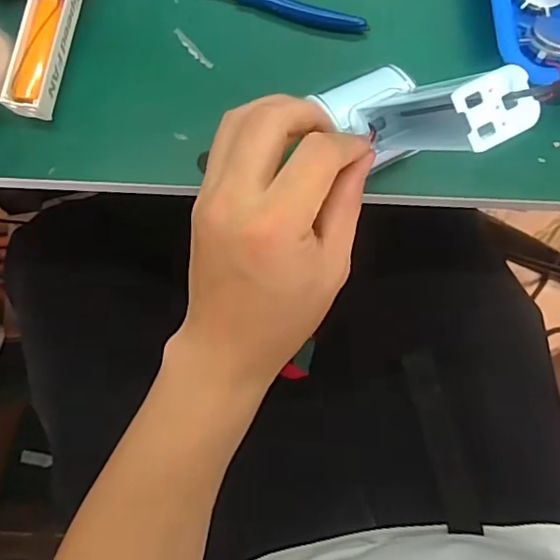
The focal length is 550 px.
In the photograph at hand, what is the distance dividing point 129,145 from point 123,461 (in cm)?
20.5

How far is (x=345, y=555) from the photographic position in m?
0.457

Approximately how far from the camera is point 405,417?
18.36 inches

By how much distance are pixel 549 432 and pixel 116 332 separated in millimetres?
375

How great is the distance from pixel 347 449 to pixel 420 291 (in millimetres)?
135

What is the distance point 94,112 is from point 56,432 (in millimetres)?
318

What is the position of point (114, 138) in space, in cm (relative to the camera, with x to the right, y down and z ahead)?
(-12.0, -10.3, 37.4)

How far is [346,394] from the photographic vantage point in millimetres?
457

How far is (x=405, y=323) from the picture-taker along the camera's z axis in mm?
477

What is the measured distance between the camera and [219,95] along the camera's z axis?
0.400 metres

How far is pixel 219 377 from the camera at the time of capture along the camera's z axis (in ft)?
0.927

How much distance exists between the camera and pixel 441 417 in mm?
471

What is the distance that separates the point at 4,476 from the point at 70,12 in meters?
0.796

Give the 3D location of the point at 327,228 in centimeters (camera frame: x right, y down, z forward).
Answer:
(2.2, -2.8, 27.6)

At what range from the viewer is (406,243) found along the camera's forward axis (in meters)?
0.477

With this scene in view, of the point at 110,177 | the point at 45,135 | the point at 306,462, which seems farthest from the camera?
the point at 306,462

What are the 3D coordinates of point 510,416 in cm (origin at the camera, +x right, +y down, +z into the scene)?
(17.7, 9.8, 48.3)

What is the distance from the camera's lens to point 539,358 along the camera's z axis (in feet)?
1.642

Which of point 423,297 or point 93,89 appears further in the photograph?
point 423,297

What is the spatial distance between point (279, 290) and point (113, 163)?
19.3 cm

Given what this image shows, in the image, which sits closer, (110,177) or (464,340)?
(110,177)

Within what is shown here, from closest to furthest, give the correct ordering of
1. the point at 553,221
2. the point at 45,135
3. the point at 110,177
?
the point at 45,135
the point at 110,177
the point at 553,221

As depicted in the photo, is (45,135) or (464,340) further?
(464,340)
